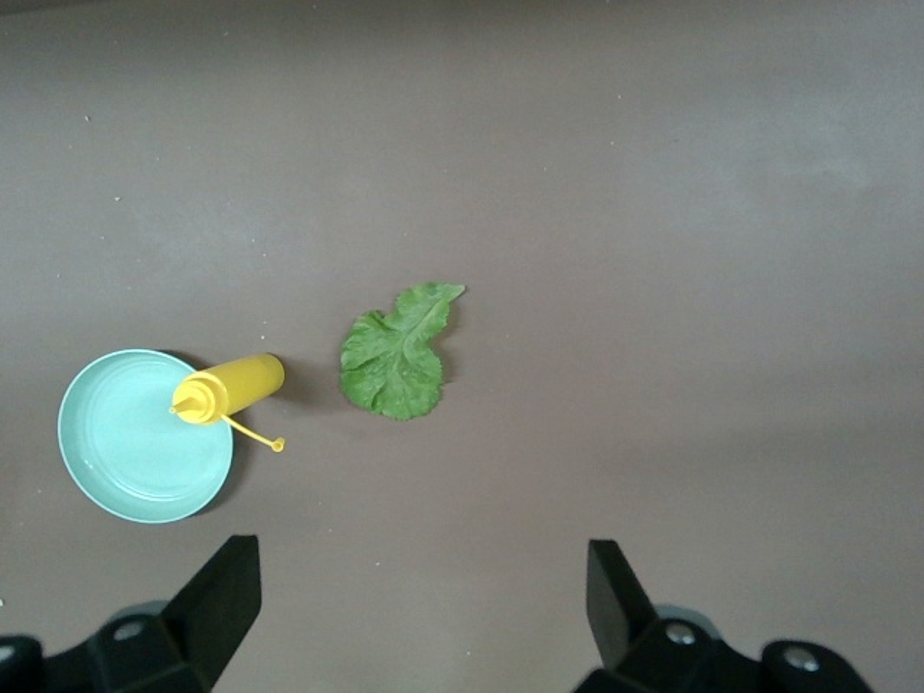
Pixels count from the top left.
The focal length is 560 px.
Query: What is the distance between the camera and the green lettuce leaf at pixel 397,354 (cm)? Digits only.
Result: 60
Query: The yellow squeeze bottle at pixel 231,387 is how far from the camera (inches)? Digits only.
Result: 20
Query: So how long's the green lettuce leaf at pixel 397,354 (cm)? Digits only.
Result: 14
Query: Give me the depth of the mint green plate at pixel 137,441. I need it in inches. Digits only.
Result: 25
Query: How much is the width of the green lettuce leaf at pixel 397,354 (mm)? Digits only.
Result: 100
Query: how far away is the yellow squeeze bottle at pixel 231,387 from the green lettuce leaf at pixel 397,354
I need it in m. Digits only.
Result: 0.17
